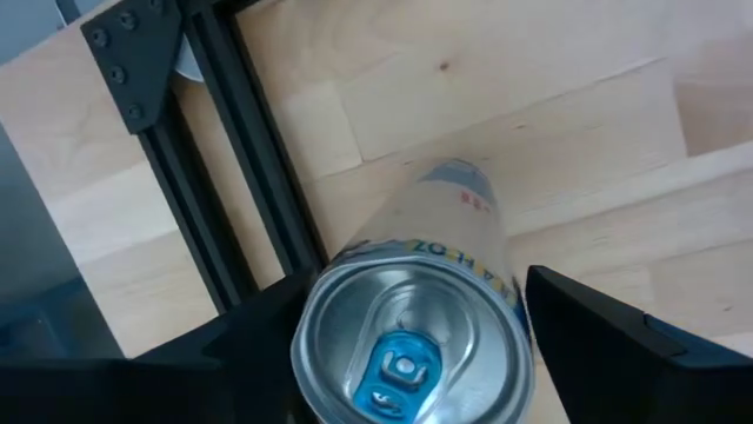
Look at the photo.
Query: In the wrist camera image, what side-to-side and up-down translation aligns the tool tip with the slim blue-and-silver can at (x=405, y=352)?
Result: Left: 0.004 m / down: 0.007 m
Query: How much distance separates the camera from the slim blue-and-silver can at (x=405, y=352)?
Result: About 0.092 m
